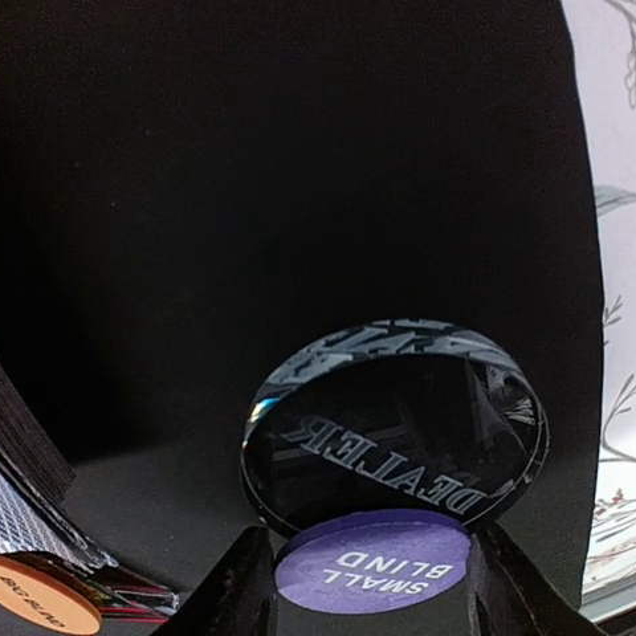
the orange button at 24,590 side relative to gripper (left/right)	Left.
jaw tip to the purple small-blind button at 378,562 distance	0.8 cm.
